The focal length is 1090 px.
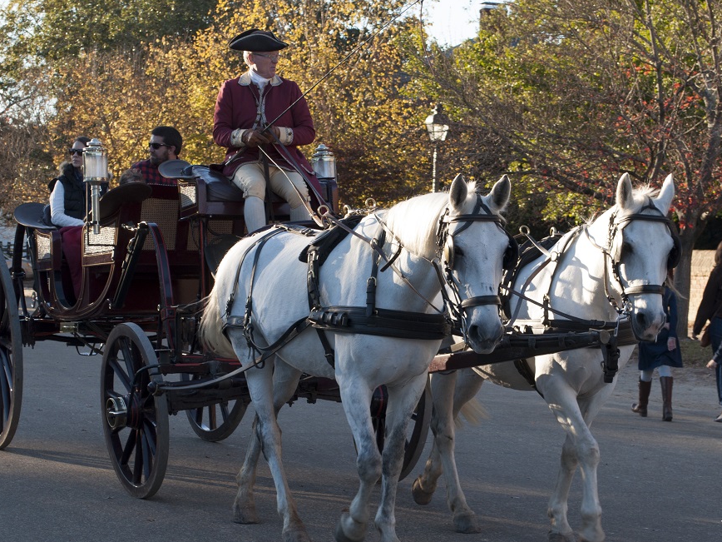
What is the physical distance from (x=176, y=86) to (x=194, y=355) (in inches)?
918

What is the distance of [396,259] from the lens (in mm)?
5478

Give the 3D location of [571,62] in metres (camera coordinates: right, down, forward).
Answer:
(3.50, -3.46, 18.21)

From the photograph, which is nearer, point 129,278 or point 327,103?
point 129,278

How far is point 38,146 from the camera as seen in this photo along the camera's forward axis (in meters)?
41.9

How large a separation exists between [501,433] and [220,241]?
3.55m

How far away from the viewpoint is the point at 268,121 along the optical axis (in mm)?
7515

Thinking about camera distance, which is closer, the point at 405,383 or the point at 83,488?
the point at 405,383

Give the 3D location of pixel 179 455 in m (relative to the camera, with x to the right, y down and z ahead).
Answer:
(-1.41, 1.43, 8.44)

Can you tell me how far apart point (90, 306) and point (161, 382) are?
1650 millimetres

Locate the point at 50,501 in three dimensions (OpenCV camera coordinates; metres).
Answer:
(-1.90, 1.41, 6.68)

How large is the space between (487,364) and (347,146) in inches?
664

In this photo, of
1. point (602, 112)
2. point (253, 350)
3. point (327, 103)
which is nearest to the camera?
point (253, 350)

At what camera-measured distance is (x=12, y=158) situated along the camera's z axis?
40.1m

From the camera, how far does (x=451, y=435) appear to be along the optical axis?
6.47 metres

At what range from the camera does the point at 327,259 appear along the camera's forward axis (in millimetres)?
5921

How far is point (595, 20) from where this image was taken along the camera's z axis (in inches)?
690

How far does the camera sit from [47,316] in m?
8.85

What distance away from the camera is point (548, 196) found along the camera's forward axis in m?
20.1

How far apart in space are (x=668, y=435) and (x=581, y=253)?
14.9ft

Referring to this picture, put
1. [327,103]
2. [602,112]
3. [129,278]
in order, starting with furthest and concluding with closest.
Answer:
1. [327,103]
2. [602,112]
3. [129,278]

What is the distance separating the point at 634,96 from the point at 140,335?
12.9 meters

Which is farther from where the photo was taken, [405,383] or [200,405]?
[200,405]
